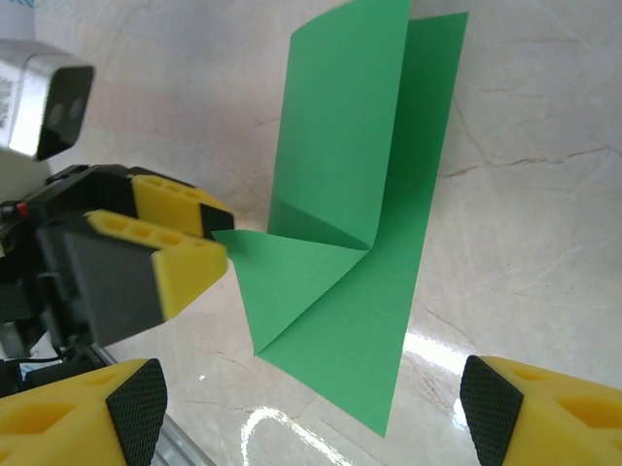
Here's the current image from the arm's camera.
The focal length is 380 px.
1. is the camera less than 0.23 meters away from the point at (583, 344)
Yes.
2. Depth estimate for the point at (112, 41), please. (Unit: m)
0.373
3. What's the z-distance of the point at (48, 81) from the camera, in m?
0.151
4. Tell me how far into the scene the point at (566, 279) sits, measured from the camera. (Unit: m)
0.129
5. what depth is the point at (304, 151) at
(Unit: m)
0.198
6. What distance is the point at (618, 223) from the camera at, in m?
0.118
